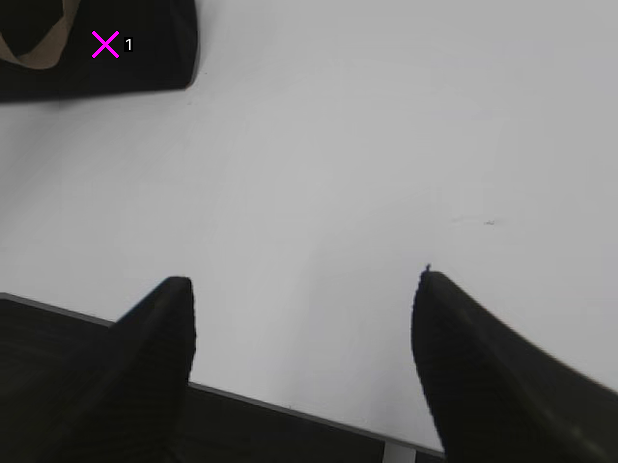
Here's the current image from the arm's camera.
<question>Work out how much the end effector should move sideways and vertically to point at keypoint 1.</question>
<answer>16.6 cm left, then 3.6 cm up</answer>
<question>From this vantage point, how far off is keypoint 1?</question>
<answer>41.0 cm</answer>
